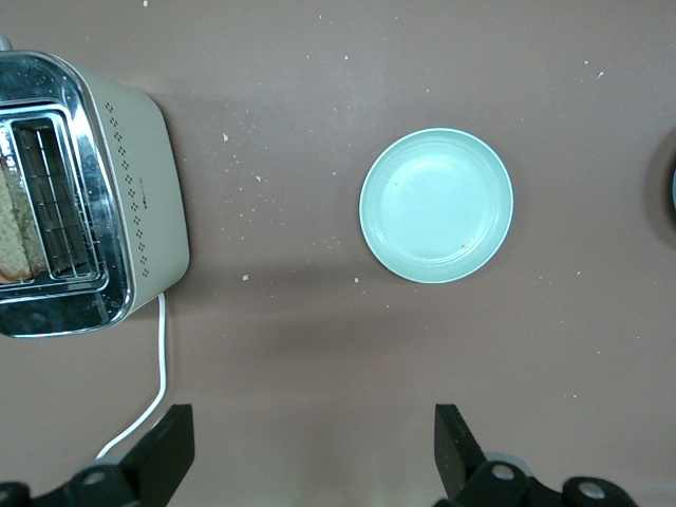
Looking at the wrist feed, should the fingers be moved up or down to point at the bread?
A: up B: down

A

How far is the blue plate at (437, 198) laterally from where the fingertips are?
A: left 13.6 centimeters B: right 13.6 centimeters

B

Distance of the toaster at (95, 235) from the gripper fingertips?
A: 29.6 centimeters B: 67.8 centimeters C: 44.8 centimeters

A

Give the depth of the blue plate at (437, 198) relative to the camera.
A: 53.6 centimeters B: 26.7 centimeters

A

